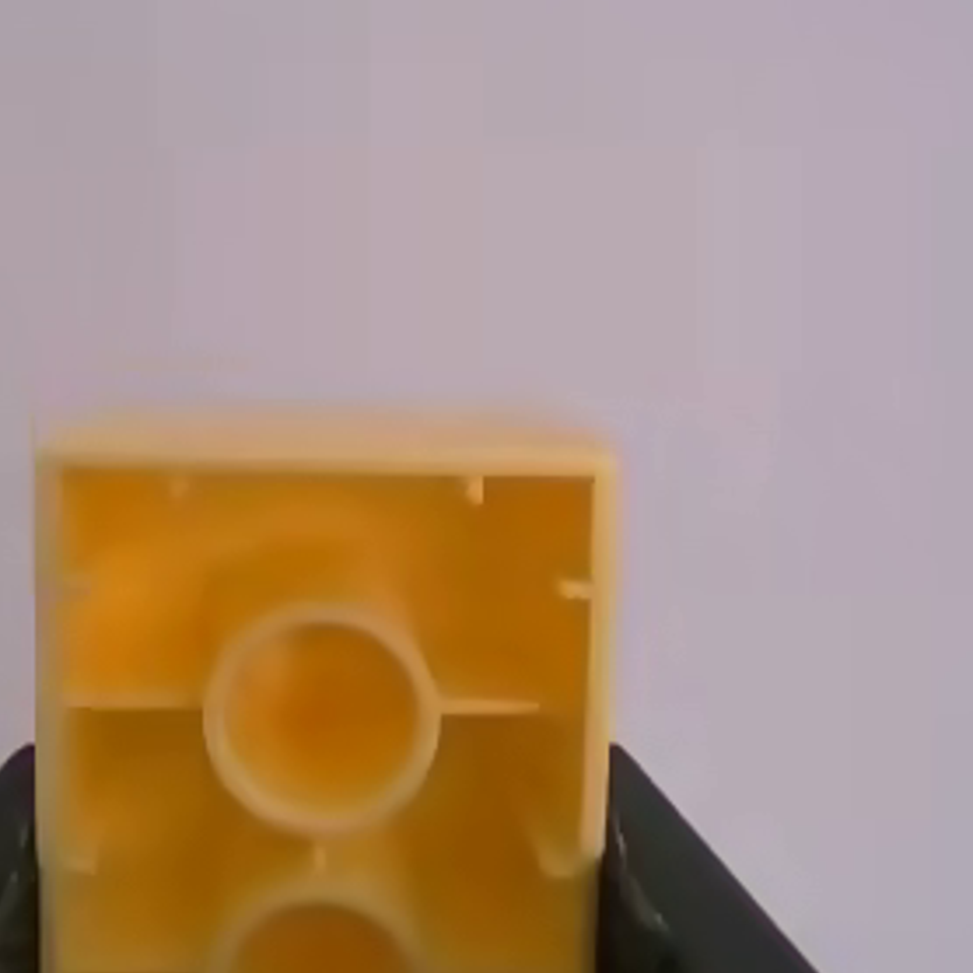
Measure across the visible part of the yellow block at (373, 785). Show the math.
Actual size ≈ 3.2 cm
Edge pixels: (40, 785), (603, 785)
Apparent size = 603 - 40 = 563 px
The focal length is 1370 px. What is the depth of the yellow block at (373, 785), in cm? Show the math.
Depth = focal length × actual size / apparent size = 1370 × 3.2 / 563 = 7.8 cm
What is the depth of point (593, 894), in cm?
7.4
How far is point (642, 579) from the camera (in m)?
0.289
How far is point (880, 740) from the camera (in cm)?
28.6
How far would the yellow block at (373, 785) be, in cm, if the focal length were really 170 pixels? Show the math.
Depth = focal length × actual size / apparent size = 170 × 3.2 / 563 = 1.0 cm
